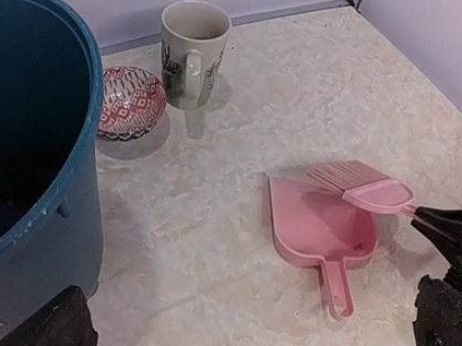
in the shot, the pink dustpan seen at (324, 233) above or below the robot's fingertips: Above.
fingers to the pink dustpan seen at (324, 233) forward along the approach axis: 12 inches.
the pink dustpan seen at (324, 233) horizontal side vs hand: Right.
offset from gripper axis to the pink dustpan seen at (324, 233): 4 inches to the right and 10 inches down.
